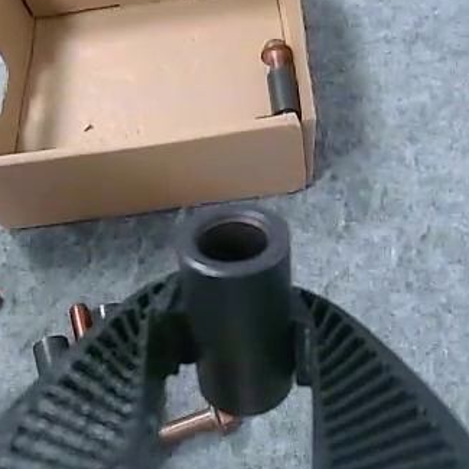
is the black sleeve over 1cm wide
Answer yes or no. Yes
